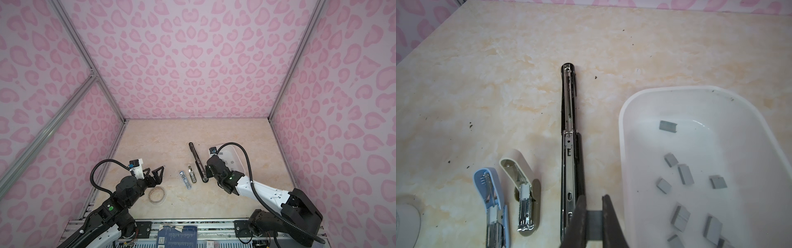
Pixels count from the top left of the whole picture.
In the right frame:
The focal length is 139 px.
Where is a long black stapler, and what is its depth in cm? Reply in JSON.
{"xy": [569, 133], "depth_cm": 21.7}
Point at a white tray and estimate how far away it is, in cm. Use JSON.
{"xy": [621, 128], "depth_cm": 16.9}
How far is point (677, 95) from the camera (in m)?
0.193
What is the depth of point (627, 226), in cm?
12.8
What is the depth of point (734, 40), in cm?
29.9
